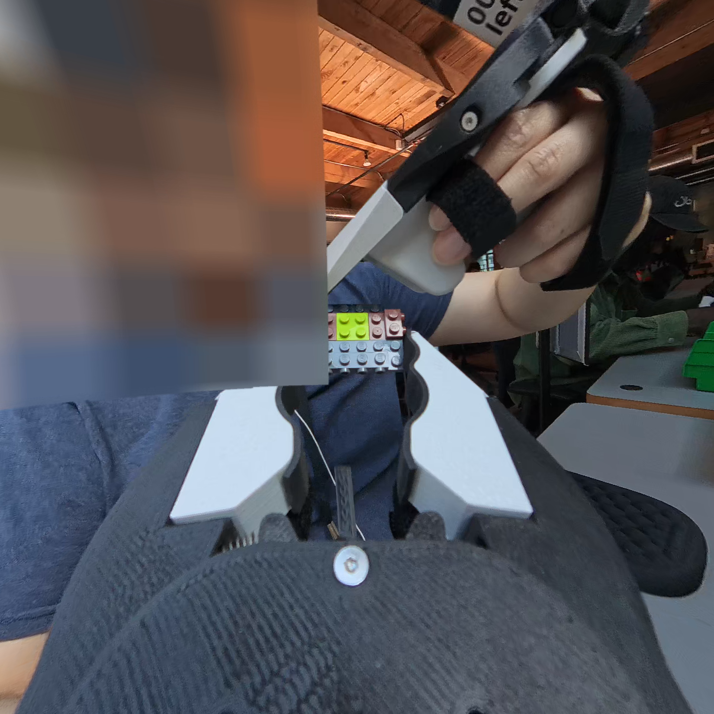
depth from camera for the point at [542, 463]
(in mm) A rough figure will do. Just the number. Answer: 72
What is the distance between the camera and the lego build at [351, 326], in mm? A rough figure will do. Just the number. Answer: 145
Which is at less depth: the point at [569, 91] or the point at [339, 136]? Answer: point at [569, 91]
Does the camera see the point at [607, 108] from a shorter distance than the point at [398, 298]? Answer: yes
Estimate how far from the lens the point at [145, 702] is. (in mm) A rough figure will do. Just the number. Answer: 38
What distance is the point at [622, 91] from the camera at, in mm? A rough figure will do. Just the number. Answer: 105
